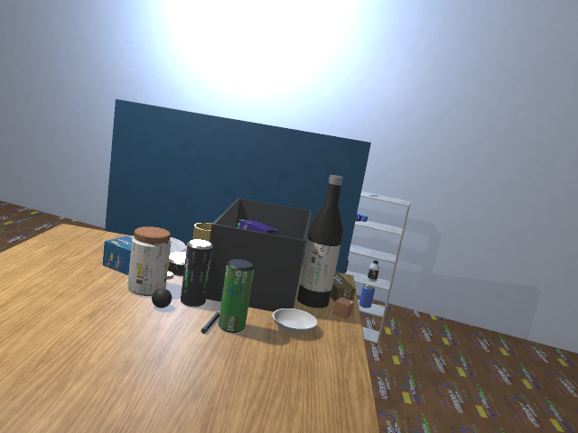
Input: Which of the can @ column 196, row 272 and the surface at column 136, row 220 is at the front, depth-wise?
Output: the can @ column 196, row 272
Input: Need depth of the ball @ column 162, row 298 from the camera.
Output: 99.9 cm
Input: farther from camera: the surface at column 340, row 265 or the jar @ column 149, row 260?
Output: the surface at column 340, row 265
Input: Hey, which is nearer the camera, the surface at column 114, row 210 or the surface at column 256, row 226?
Output: the surface at column 256, row 226
Input: How far does the jar @ column 149, row 260 sit from the ball @ column 162, row 298?
Output: 8.9 cm
Input: Range to the surface at column 320, row 274?
Output: 112.7 cm
Input: If you measured straight from the surface at column 136, row 220 to the can @ column 196, row 272 with a ruler, what would you get?
Output: 82.5 cm
